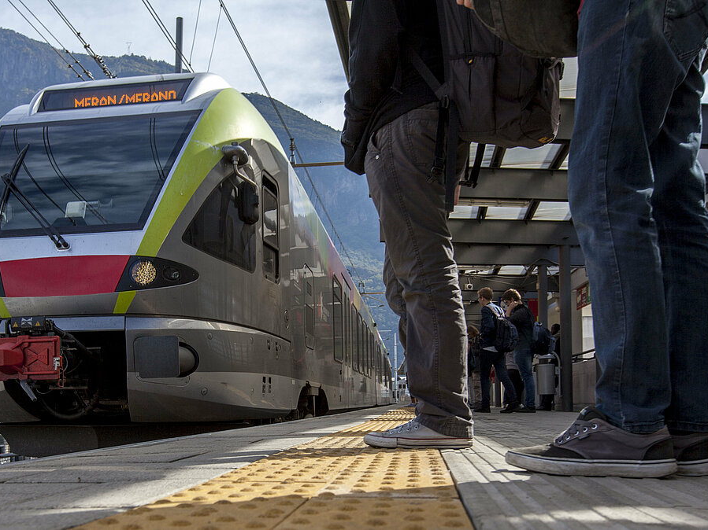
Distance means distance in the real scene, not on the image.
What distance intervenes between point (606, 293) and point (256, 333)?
15.8 ft

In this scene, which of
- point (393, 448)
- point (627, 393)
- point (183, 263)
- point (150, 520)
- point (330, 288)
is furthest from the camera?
point (330, 288)

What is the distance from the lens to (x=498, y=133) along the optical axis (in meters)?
2.97

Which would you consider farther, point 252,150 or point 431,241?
point 252,150

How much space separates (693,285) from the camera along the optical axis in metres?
2.14

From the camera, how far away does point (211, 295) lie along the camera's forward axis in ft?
19.6

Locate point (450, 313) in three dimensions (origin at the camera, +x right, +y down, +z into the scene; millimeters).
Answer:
(374, 189, 2942)

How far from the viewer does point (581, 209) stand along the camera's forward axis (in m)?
2.05

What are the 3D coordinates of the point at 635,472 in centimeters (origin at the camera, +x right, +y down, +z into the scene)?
(67, 49, 180)

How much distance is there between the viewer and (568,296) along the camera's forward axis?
631 inches

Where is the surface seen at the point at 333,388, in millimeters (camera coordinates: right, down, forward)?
(-282, 1702, 10438)

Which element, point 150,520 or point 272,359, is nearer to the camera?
point 150,520

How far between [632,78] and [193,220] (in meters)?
4.50

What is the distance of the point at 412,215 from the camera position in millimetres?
2964

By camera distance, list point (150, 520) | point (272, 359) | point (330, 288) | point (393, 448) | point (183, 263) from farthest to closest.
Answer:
point (330, 288), point (272, 359), point (183, 263), point (393, 448), point (150, 520)

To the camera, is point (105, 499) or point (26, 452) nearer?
point (105, 499)

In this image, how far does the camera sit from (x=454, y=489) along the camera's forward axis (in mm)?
1551

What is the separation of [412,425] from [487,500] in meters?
1.47

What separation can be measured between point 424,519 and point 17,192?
5.86 m

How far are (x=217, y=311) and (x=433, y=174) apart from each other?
346 centimetres

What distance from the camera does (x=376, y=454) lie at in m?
2.52

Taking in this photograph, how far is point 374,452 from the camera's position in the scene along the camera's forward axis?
2625 millimetres

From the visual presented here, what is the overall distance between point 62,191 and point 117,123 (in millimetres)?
760
